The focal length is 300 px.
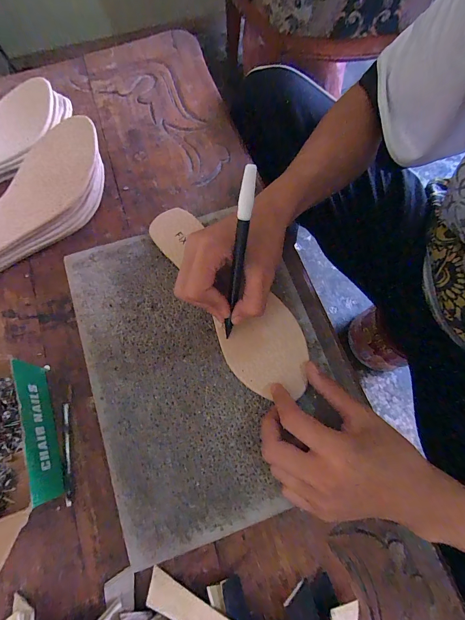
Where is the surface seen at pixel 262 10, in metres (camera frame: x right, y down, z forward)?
(0.064, -0.631, 0.630)

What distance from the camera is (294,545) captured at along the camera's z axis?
252mm

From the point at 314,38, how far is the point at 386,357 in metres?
0.673

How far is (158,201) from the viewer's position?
0.366 metres

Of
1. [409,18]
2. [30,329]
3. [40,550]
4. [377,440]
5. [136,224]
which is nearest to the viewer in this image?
[377,440]

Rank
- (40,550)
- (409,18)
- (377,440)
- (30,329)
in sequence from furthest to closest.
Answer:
(409,18)
(30,329)
(40,550)
(377,440)

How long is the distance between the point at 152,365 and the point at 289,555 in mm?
199

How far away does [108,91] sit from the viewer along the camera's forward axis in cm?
42.3

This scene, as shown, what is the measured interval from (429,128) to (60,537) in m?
0.499

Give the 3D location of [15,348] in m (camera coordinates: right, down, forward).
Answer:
(-0.221, 0.040, 0.304)

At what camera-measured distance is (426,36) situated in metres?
0.260

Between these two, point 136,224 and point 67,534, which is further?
point 136,224

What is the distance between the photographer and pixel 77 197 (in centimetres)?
31.8

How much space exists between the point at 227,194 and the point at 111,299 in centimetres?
18.7

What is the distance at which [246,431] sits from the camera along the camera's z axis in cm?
26.8

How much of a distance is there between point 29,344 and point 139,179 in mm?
228

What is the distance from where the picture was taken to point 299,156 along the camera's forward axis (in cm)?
32.0

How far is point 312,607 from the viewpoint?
0.230 m

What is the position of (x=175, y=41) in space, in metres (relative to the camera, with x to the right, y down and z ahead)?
(-0.087, -0.408, 0.455)

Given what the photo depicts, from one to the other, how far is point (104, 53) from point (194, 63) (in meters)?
0.141

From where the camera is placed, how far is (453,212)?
336 millimetres

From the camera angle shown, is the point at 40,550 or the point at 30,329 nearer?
the point at 40,550

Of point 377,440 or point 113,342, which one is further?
point 113,342
